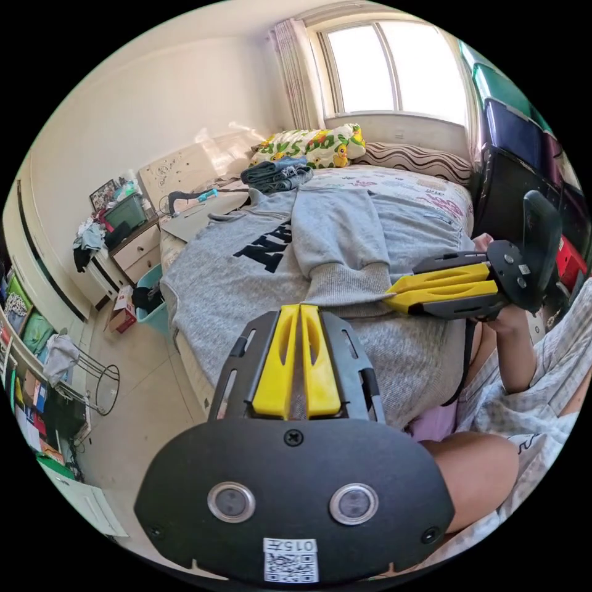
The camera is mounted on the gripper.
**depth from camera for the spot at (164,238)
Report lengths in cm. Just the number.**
82.4

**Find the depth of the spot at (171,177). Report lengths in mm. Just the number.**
1437

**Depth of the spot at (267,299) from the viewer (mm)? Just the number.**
268

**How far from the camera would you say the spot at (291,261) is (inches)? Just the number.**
12.4

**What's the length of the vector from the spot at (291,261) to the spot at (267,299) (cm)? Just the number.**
9.2

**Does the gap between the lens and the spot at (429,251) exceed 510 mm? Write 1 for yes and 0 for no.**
0

